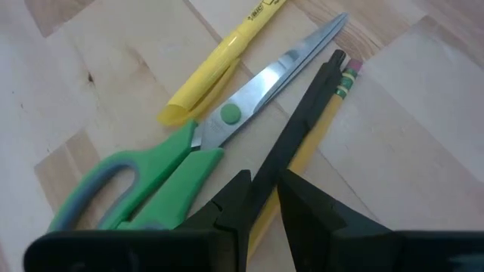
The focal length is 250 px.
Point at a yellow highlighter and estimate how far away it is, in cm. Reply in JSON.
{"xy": [200, 90], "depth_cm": 12.7}
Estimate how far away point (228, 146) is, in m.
0.127
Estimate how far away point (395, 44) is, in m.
0.124
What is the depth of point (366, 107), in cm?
12.0
